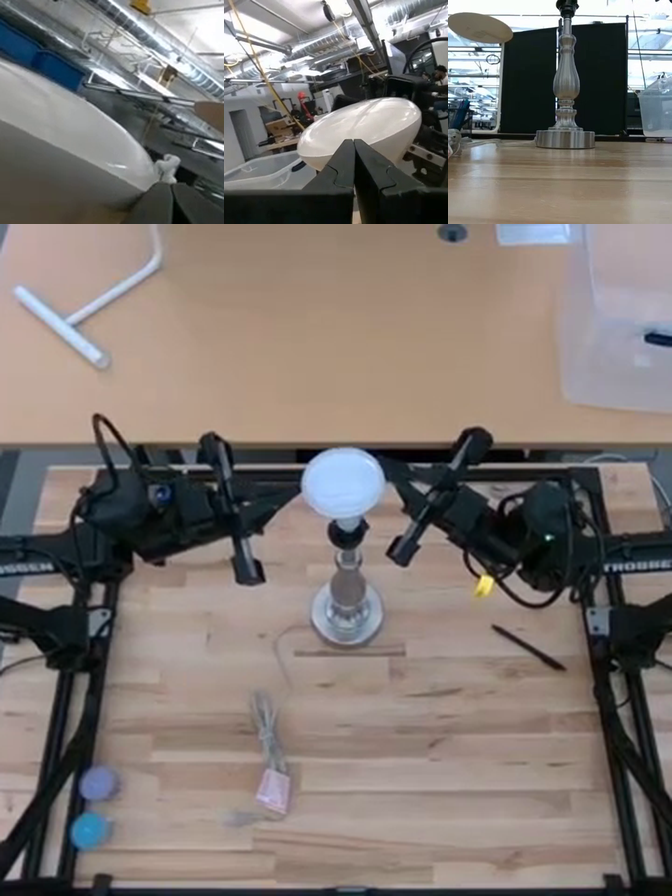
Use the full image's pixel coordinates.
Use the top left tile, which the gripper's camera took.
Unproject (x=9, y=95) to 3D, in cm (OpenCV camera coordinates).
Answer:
(-2.7, -0.4, 10.5)

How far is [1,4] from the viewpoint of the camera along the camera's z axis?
4.138 metres

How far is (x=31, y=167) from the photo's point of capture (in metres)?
0.101

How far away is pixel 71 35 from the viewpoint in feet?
14.917

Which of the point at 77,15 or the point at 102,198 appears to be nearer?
the point at 102,198

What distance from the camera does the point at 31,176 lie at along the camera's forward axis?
10.2 centimetres

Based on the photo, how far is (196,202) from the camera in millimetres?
88

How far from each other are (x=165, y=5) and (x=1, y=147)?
4.152 meters

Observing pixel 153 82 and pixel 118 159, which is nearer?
pixel 118 159

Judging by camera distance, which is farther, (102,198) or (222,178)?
(222,178)

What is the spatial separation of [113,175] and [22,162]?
24 mm

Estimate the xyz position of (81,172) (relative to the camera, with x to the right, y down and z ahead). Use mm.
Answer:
(-8, 16, 103)

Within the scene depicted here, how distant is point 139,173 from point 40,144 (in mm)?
28

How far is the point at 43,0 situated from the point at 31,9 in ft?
0.529

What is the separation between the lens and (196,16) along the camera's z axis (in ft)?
13.120

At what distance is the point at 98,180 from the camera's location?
0.340ft

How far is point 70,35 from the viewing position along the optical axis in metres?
4.547
